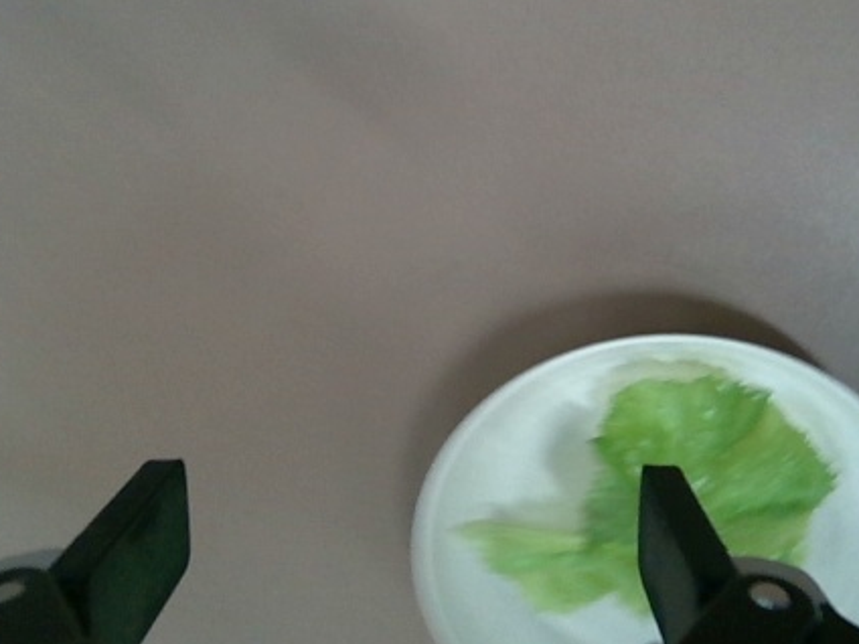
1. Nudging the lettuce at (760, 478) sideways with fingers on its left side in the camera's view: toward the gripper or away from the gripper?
away from the gripper
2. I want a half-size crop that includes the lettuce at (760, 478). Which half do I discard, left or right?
left
